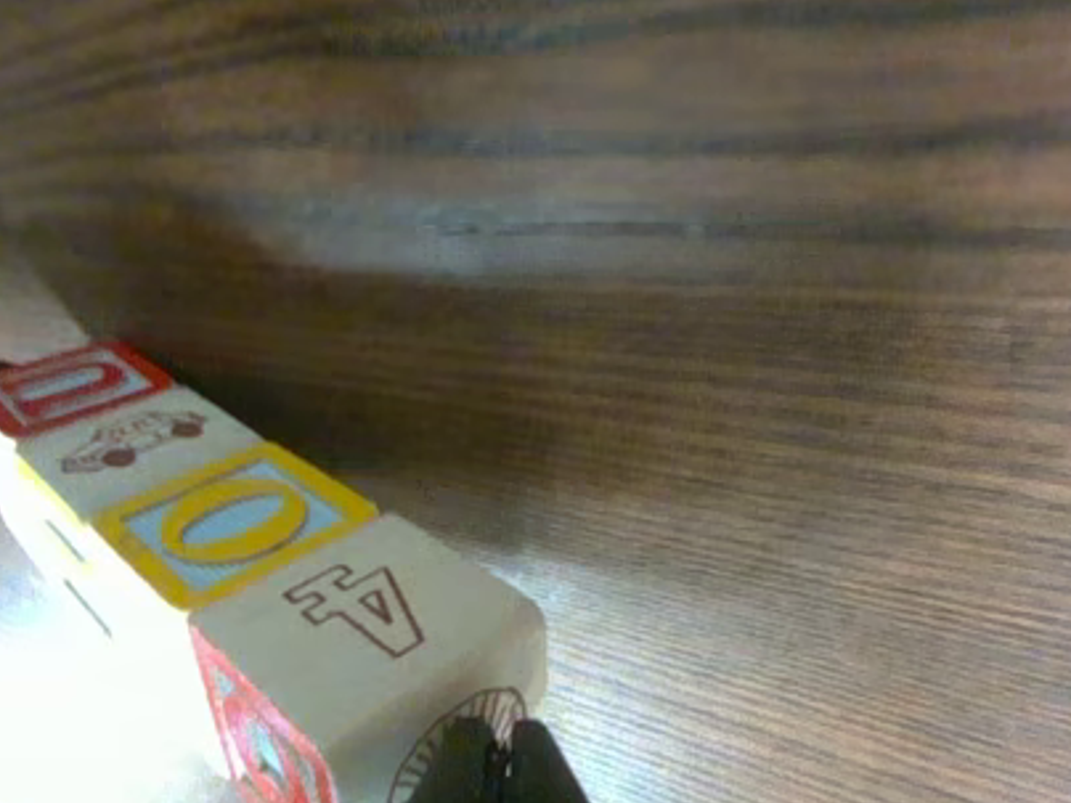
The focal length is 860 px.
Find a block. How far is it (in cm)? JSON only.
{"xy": [380, 642], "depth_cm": 9.6}
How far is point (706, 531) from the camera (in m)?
0.11
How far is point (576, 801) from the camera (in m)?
0.07
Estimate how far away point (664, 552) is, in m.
0.12
